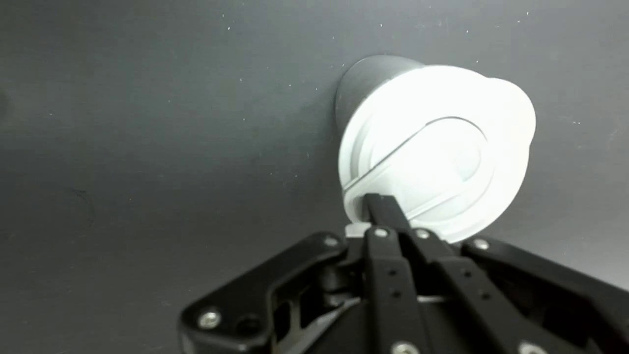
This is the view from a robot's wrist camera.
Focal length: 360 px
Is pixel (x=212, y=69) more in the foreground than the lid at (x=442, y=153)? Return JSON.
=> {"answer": false}
